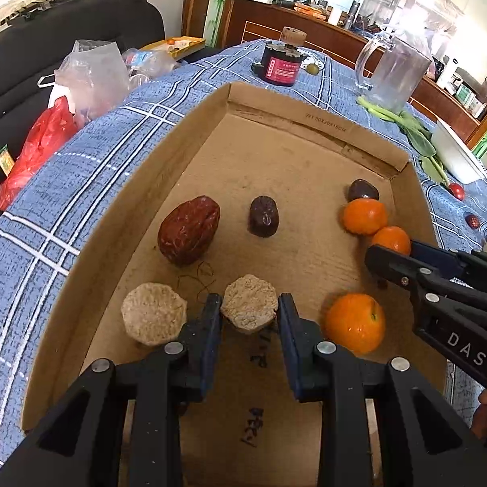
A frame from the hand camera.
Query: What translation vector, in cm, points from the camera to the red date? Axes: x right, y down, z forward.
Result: (-3.2, -0.4, 12.5)
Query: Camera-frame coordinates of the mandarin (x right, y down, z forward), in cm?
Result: (5.3, 4.4, 11.2)
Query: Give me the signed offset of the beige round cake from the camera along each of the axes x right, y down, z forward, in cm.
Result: (-0.1, 3.0, 11.2)
